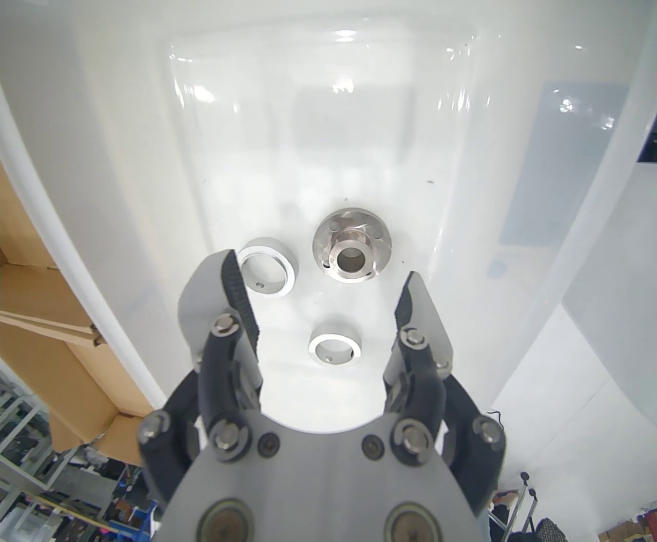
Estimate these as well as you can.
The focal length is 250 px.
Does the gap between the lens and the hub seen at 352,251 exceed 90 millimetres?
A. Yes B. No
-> A
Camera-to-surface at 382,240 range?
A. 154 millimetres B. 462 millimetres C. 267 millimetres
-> A
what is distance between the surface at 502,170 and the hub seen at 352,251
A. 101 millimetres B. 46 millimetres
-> A
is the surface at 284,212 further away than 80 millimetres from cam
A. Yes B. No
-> A
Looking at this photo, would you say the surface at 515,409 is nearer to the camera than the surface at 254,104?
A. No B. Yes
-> A
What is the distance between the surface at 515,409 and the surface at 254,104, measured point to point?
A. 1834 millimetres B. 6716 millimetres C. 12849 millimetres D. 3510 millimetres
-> A
